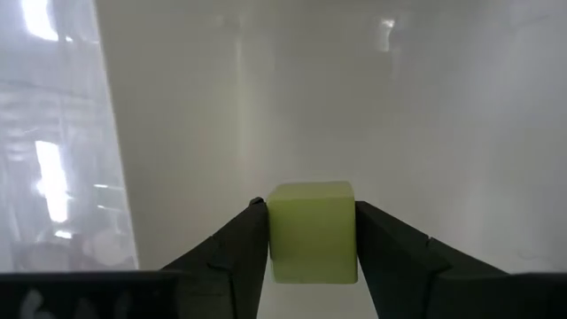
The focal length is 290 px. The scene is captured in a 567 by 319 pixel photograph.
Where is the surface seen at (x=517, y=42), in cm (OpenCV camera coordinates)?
(11.1, -5.7, 13.6)

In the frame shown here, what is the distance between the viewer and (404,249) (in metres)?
0.068

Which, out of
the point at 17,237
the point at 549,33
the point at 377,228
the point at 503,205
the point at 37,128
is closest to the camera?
the point at 377,228

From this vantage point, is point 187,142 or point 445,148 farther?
point 187,142

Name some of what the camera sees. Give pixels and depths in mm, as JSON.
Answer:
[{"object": "yellow-green block", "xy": [312, 232], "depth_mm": 95}]

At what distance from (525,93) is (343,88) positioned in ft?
0.294

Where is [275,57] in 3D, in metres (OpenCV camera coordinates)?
(-0.006, -0.057, 0.155)

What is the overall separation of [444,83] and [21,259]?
322mm

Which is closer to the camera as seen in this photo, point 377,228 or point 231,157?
point 377,228

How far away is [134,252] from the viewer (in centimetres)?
20.5

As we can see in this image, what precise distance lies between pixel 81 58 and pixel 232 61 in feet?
0.316

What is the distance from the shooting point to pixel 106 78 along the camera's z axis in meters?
0.174

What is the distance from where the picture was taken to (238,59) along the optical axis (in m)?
0.159

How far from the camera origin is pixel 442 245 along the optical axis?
70 millimetres

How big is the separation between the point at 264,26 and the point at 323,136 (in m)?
0.067

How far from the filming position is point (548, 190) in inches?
5.94

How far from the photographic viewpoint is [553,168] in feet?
0.484

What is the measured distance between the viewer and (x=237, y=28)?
0.154m
